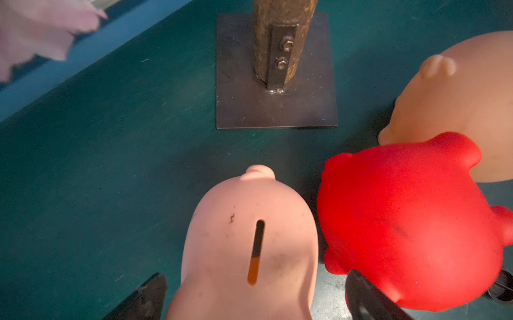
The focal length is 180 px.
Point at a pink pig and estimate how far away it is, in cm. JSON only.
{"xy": [221, 249], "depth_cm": 9.6}
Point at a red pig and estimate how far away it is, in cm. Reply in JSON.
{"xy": [402, 222], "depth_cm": 10.8}
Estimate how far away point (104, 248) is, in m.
0.192
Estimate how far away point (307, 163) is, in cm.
20.5
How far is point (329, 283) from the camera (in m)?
0.188
